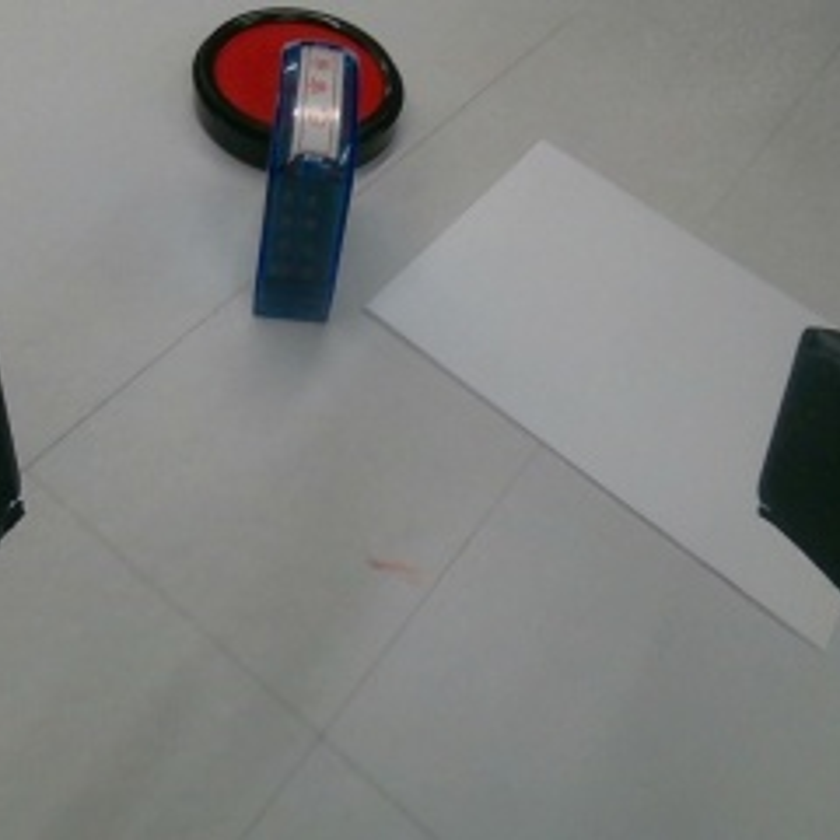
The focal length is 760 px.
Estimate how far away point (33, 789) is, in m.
0.148
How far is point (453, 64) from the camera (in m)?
0.280
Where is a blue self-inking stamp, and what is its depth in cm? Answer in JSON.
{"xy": [313, 145], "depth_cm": 16.8}
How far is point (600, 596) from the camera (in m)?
0.185
